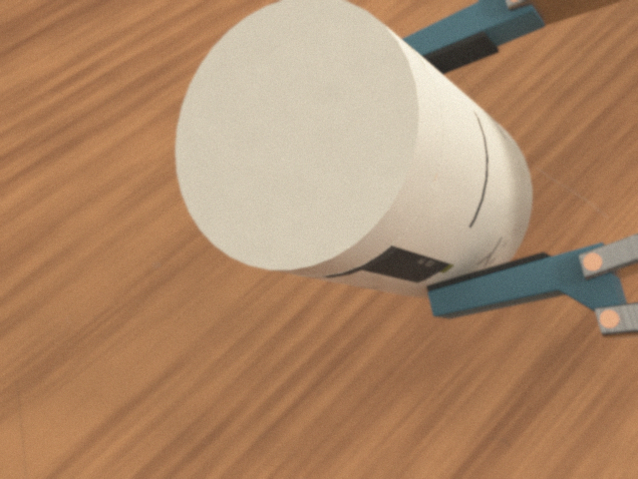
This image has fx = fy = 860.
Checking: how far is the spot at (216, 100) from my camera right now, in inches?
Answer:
8.2
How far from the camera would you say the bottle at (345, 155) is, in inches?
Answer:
7.5
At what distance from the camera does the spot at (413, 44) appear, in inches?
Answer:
10.0
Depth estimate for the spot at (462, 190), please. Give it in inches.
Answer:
8.3
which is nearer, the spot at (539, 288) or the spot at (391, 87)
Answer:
spot at (391, 87)
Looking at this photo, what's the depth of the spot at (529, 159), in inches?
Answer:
19.4
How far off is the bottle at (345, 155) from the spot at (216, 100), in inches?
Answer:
1.5
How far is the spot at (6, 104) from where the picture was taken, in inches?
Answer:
20.2
